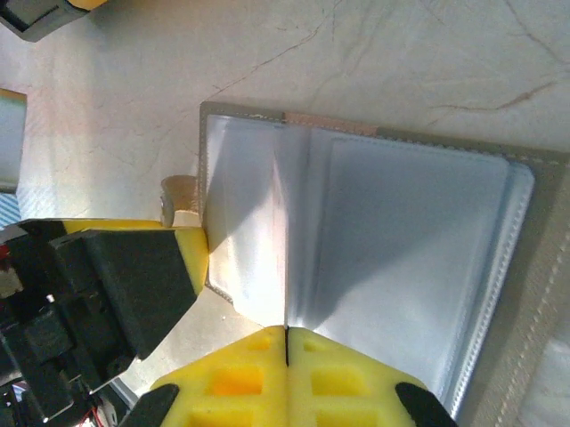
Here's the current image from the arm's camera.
[INFO] the surface at <309, 224> depth estimate: 14 cm
[INFO] d_depth(the surface at <64, 172>, the surface at <335, 68>): 24 cm
[INFO] deeper object, the surface at <504, 224> vs the surface at <191, 39>: the surface at <191, 39>
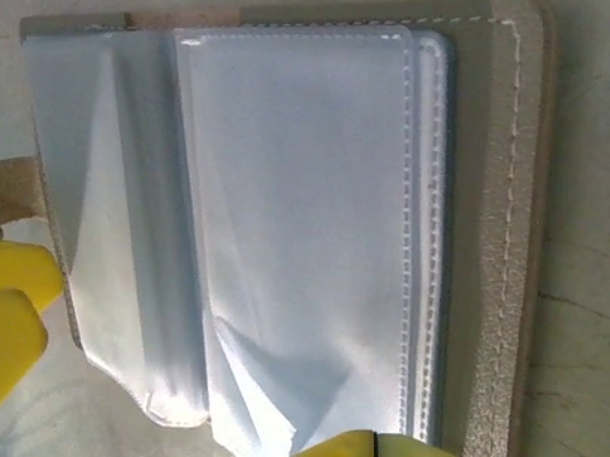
[INFO] the surface at <524, 33> depth estimate: 7 cm
[INFO] d_depth(the surface at <126, 438>, the surface at <233, 247>): 9 cm
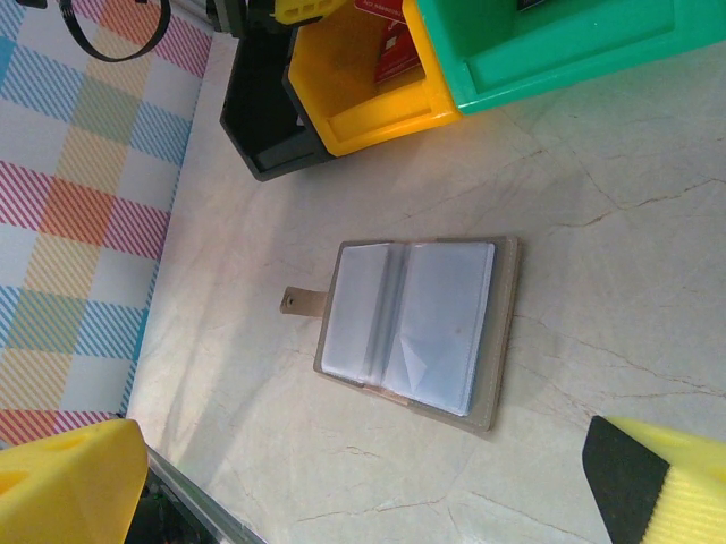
[INFO] the surface at <478, 392> depth estimate: 23 cm
[INFO] d_depth(the surface at <251, 294>, the surface at <296, 320>): 7 cm
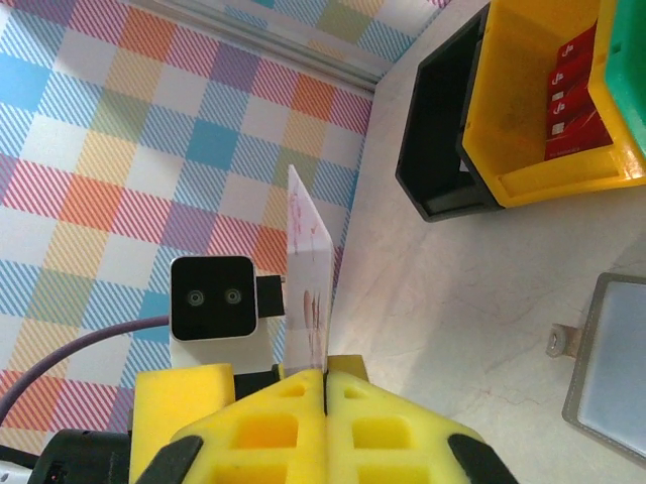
[INFO] the surface at <464, 121> depth estimate: 34 cm
[INFO] d_depth(the surface at <305, 116>, the surface at <145, 406>): 74 cm
